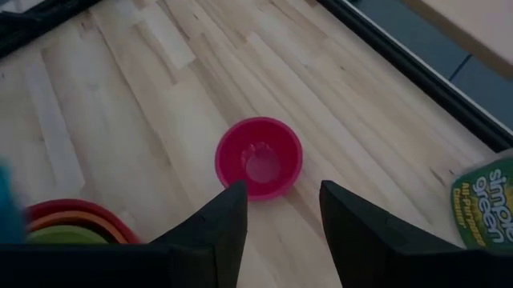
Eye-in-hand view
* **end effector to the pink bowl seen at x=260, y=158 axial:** 0.255 meters
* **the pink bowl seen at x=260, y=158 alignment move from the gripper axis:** 0.008 meters left, 0.097 meters down
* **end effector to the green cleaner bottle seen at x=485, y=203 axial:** 0.131 meters
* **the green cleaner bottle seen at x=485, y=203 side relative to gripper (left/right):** right
